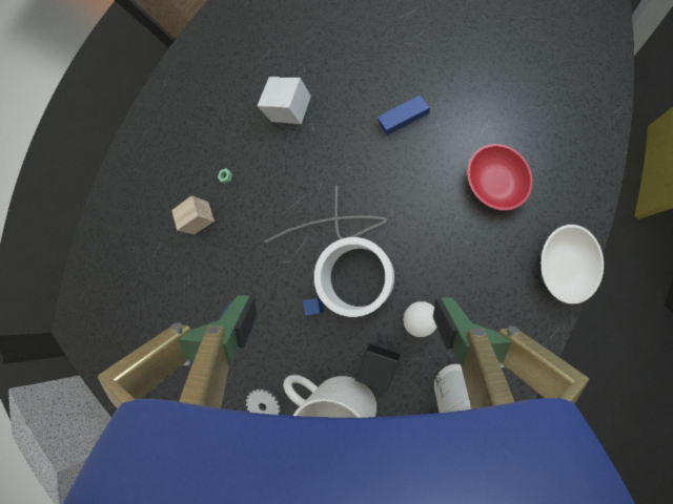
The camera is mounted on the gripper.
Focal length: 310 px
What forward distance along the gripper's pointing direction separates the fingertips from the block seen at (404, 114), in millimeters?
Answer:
Around 320 millimeters
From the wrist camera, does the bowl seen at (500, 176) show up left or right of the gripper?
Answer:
Right
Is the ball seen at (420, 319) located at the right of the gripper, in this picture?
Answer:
Yes
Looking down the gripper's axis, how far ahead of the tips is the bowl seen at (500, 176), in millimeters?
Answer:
Around 265 millimeters
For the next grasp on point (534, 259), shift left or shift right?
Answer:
Right
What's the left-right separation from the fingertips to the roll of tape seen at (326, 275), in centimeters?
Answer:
1.8 centimeters left
